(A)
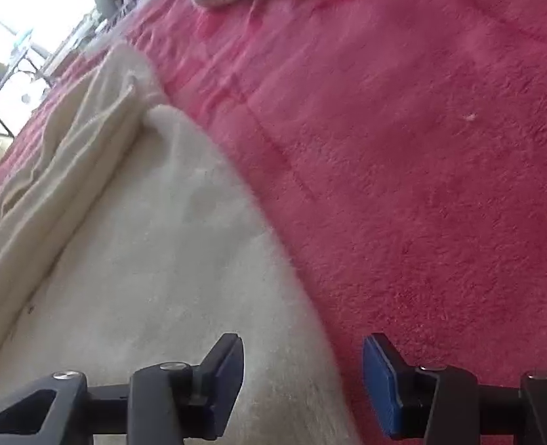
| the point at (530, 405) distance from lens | 7.2cm |
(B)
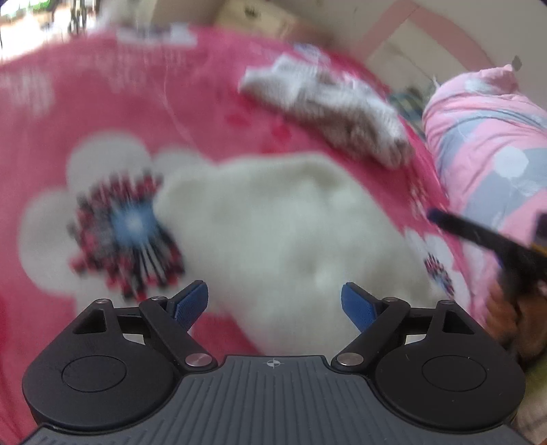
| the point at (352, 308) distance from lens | 12.7cm |
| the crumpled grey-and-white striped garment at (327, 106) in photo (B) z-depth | 43.1cm |
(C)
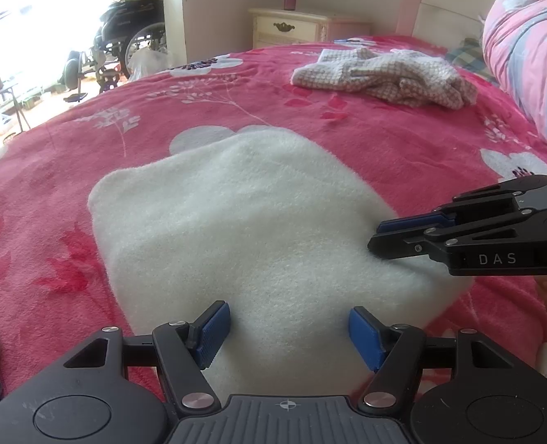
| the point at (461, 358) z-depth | 6.9cm |
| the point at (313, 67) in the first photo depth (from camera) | 28.1cm |
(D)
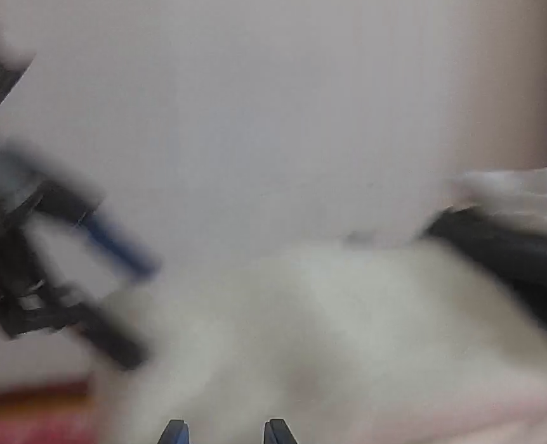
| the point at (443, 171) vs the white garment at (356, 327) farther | the point at (443, 171) |
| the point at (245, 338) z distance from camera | 21.4cm |
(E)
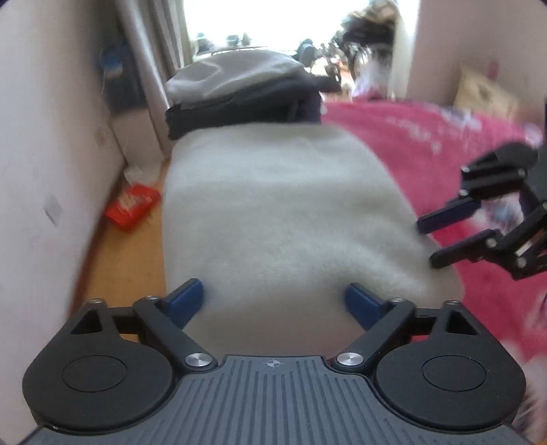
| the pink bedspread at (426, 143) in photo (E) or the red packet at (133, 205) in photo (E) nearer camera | the pink bedspread |
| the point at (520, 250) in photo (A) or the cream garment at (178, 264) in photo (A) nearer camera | the point at (520, 250) in photo (A) |
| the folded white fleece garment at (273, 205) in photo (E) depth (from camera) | 18.7cm |
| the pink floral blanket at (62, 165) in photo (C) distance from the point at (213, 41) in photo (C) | 146.0cm |
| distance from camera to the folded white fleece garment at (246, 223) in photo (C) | 20.6cm |
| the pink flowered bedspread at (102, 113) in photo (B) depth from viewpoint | 24.6cm |
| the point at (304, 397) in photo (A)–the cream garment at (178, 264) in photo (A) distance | 11.6cm |
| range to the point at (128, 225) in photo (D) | 105.1cm |
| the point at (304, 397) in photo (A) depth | 16.4cm |
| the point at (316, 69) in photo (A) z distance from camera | 27.9cm |
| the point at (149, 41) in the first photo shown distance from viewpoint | 52.1cm |
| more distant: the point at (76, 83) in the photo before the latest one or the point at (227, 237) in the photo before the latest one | the point at (227, 237) in the photo before the latest one |
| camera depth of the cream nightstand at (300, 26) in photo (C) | 126.3cm |
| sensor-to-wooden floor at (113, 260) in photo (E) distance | 94.4cm |
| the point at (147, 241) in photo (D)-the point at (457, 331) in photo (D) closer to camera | the point at (457, 331) in photo (D) |
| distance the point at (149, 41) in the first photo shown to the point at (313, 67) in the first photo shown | 31.3cm |
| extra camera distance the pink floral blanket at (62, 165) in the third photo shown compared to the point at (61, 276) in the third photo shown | 14.6cm |
